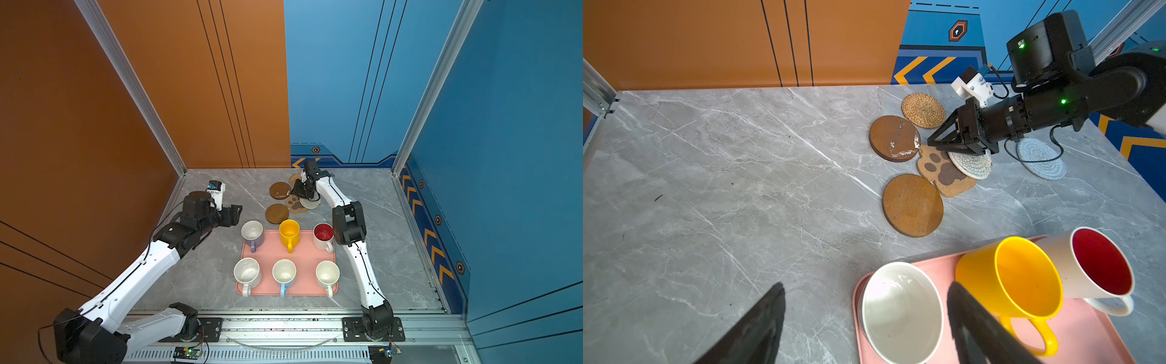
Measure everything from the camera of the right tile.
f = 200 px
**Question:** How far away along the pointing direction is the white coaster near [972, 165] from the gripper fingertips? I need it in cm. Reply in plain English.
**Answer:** 31.6 centimeters ahead.

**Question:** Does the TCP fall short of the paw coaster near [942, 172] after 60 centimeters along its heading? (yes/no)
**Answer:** no

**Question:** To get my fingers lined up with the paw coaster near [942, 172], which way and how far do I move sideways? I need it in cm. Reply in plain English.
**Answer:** 15.3 centimeters to the right, approximately.

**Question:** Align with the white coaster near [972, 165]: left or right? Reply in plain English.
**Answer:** Right, I think.

